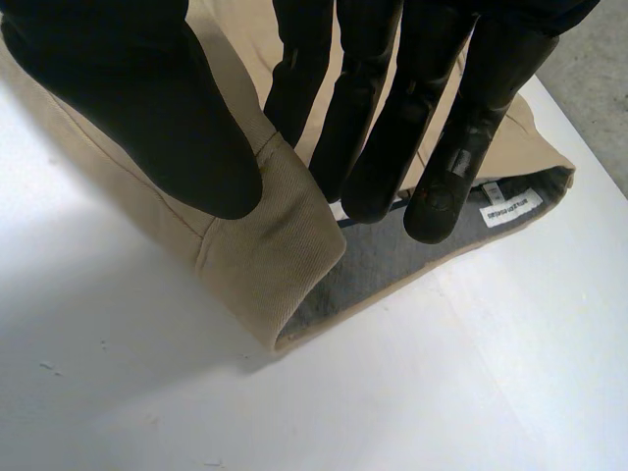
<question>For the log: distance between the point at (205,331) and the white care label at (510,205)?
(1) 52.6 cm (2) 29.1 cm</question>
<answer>(2) 29.1 cm</answer>
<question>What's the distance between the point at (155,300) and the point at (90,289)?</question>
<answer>2.2 cm</answer>
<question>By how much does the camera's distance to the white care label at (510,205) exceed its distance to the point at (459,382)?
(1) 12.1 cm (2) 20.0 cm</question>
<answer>(1) 12.1 cm</answer>
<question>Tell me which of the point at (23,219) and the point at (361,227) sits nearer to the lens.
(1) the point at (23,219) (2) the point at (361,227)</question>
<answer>(1) the point at (23,219)</answer>
